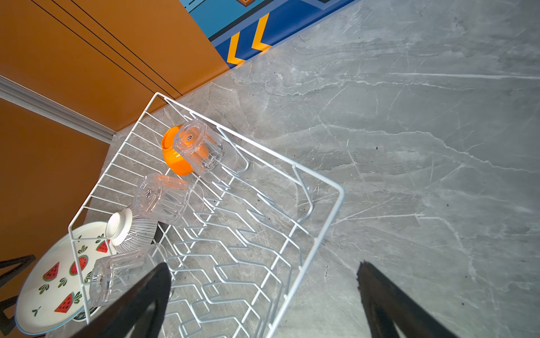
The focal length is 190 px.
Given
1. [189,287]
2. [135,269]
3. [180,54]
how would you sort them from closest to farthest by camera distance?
[135,269] → [189,287] → [180,54]

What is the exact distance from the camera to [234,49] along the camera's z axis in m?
0.518

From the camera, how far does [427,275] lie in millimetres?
207

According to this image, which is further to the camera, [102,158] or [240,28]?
[102,158]

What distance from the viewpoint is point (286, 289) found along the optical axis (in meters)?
0.266

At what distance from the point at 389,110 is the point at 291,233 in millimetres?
231

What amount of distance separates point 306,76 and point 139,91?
55.7 cm

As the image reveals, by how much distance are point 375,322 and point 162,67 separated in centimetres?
67.4

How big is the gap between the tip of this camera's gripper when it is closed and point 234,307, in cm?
25.8

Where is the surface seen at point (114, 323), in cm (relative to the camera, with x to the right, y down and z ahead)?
(-4.9, 4.9, 6.2)

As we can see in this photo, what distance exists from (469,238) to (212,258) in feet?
1.144

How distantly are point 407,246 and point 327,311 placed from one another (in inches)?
4.80

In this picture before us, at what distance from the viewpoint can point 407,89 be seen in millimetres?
286

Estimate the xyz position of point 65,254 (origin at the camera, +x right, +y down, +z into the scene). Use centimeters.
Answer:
(-46.7, 20.1, 44.6)

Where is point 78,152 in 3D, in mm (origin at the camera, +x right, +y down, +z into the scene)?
(-680, -39, 693)

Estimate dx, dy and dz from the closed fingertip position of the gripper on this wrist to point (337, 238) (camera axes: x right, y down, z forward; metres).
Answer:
(0.103, 0.046, 0.166)

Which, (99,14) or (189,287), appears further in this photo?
(99,14)

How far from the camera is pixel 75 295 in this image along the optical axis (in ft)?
1.292

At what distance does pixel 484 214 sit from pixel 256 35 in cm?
52.6

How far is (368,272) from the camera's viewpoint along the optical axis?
85 mm

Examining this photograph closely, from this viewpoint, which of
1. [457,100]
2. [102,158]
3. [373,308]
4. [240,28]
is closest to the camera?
[373,308]

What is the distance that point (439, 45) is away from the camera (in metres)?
0.287

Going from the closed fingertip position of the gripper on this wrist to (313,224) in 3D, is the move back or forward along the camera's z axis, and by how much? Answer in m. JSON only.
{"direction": "forward", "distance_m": 0.187}

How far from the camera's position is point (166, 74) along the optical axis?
57.8cm

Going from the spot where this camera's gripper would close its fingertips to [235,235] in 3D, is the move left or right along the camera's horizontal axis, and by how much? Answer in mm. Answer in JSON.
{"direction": "left", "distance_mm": 50}

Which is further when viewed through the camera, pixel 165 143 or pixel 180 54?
pixel 180 54

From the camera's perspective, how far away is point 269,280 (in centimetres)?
28.4
